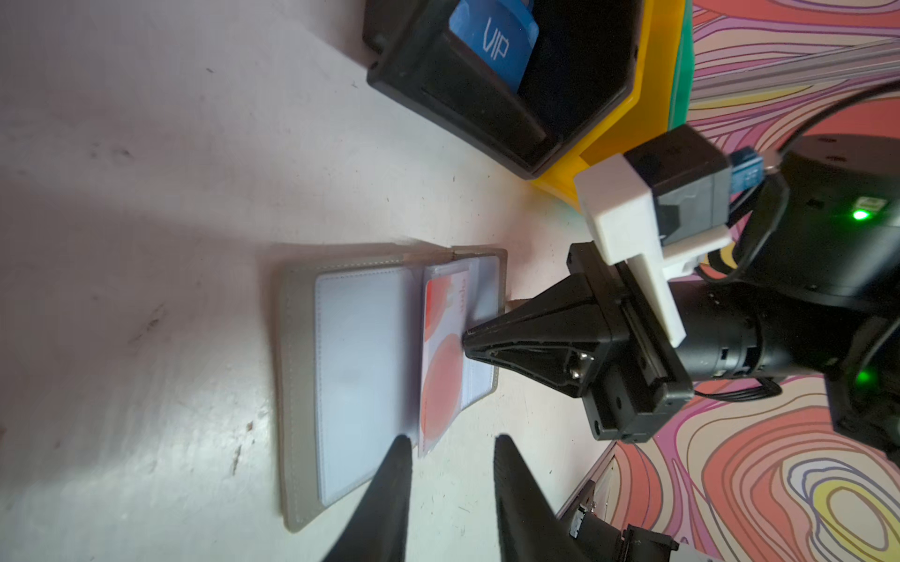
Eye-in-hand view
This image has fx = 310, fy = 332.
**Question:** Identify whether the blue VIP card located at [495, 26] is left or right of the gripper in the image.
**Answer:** right

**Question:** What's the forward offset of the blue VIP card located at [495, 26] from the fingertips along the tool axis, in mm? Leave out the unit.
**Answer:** 131

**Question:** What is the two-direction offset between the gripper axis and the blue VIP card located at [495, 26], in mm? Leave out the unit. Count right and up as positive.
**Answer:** (24, 122)

